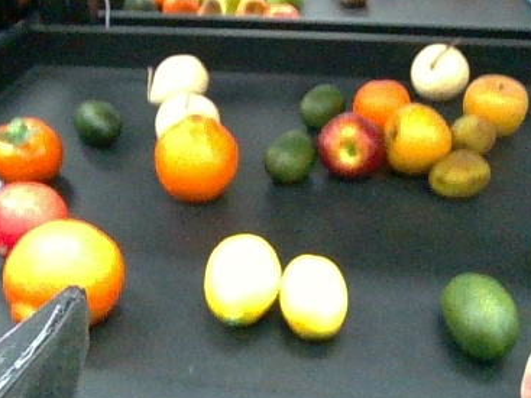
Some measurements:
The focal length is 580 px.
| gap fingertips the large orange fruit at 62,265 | 401 mm |
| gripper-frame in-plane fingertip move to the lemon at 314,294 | 27 mm to the right; 252 mm down |
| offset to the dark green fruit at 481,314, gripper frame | 159 mm to the right; 254 mm down; 268 mm forward |
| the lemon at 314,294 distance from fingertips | 386 mm |
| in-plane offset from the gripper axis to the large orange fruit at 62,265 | 175 mm to the left; 220 mm down |
